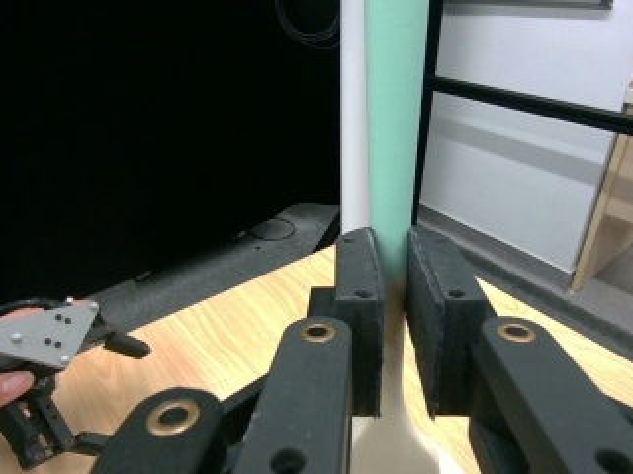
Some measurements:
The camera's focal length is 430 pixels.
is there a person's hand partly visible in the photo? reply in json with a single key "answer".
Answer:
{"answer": "yes"}
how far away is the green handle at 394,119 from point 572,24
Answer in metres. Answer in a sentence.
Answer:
I get 1.44 m.
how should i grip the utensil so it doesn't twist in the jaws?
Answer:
hold it firmly by the flat sides of its handle, with the jaws lined up evenly.
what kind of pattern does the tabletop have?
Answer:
it has a light wood grain pattern.
